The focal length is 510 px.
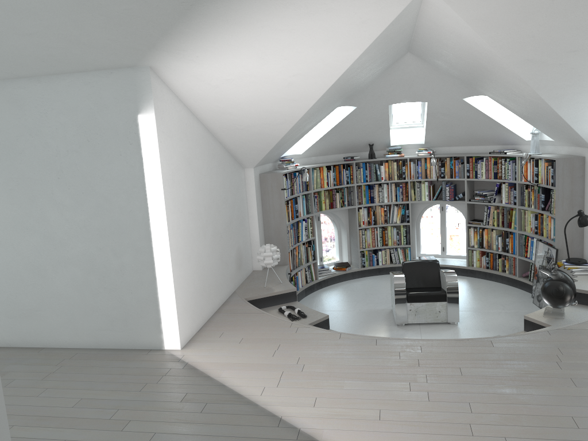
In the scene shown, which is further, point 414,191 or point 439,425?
point 414,191

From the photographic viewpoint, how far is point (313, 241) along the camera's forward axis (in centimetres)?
832

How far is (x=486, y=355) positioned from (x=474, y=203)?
441 centimetres

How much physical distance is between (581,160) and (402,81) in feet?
8.40

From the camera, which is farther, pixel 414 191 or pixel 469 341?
pixel 414 191

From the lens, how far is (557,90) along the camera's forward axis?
4.78m

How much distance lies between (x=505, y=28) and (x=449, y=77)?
3033 millimetres

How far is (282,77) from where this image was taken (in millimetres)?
4599

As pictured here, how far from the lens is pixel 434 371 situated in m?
4.07

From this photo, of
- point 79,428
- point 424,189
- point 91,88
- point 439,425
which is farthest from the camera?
point 424,189

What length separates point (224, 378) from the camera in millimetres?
4197

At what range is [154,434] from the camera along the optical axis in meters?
3.47

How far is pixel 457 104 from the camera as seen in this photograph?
293 inches

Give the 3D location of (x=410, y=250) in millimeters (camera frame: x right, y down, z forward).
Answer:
(2042, 788, 8939)

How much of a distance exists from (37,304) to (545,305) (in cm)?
620

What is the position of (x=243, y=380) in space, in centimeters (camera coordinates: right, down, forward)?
(-41, 142, 414)

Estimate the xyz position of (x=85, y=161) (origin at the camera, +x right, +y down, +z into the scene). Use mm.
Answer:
(-1918, -400, 4676)

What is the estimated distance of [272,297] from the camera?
6.29 m

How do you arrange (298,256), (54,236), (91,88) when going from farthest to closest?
(298,256), (54,236), (91,88)

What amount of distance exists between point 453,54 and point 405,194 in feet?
12.8

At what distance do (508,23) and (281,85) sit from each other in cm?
198

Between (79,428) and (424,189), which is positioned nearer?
(79,428)

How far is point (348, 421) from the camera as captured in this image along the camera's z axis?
3.46 m
